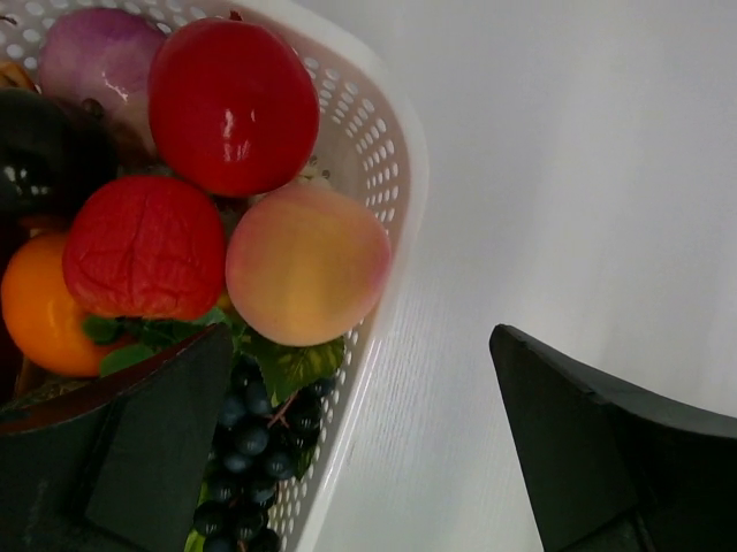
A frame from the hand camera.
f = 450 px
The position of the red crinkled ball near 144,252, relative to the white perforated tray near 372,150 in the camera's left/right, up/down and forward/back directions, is 3.6 in to the left, 2.5 in down and 3.2 in back.
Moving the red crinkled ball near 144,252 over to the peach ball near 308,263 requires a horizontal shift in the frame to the right.
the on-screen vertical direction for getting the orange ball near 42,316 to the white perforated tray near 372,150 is up
